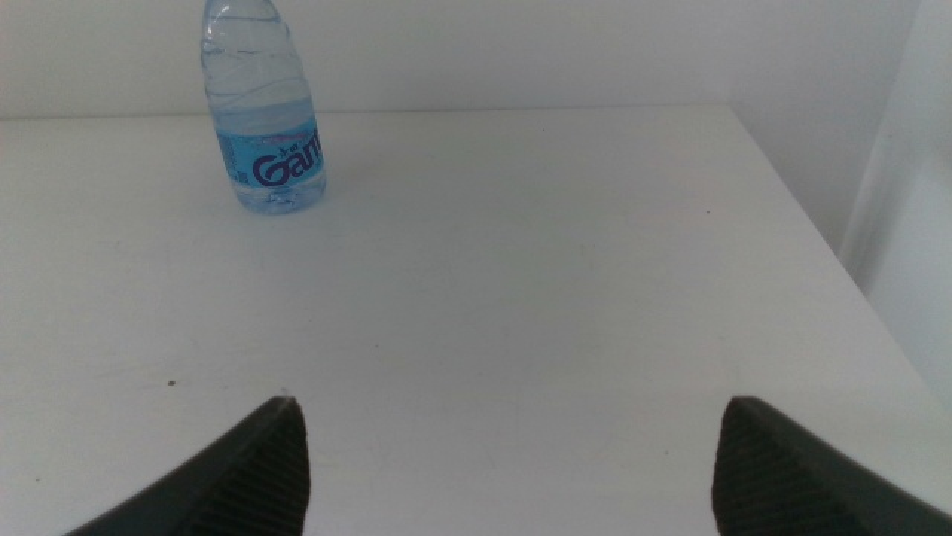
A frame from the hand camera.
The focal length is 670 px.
Compared with the fingertips, the bottle sits off to the side by 0.146 metres to the left.
The approach-axis offset between the TCP and the bottle is 0.338 metres.
